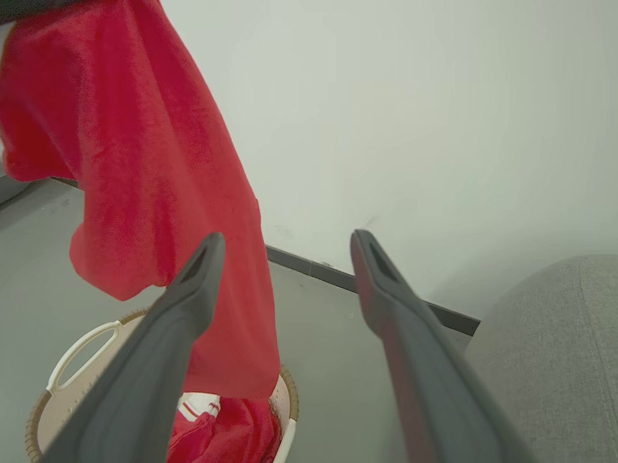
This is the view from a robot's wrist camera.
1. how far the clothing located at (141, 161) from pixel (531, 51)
About 41.9 centimetres.
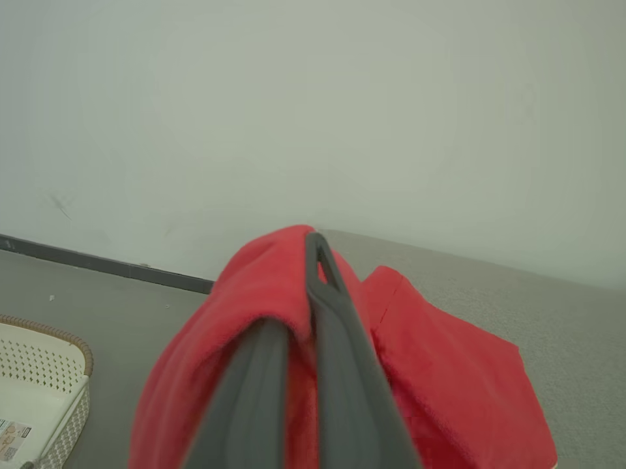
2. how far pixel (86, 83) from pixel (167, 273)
About 42.5 centimetres.
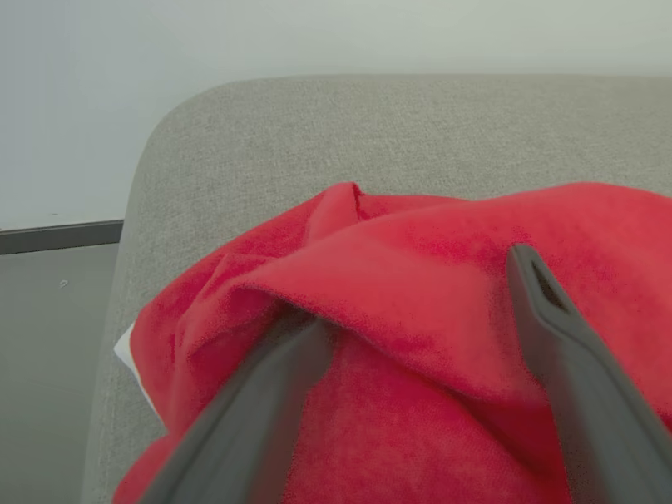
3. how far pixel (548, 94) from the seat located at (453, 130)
About 7.7 centimetres.
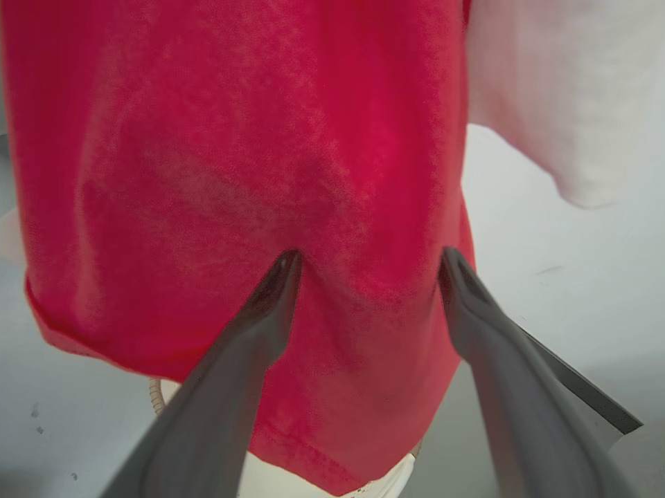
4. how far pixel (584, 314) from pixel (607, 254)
About 10.1 centimetres.
